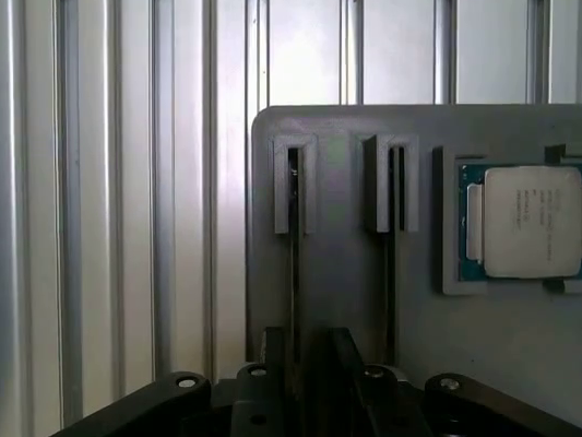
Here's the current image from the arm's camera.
The distance of the processor chip at pixel (527, 222) from the grey holder plate at pixel (505, 346) is about 2.1 in.
Measured point to point, the spot at pixel (11, 105) and the ram at pixel (295, 225) are 5.0 in apart.
The actual distance between the spot at pixel (186, 353) and the spot at pixel (266, 152) is close to 3.6 in.
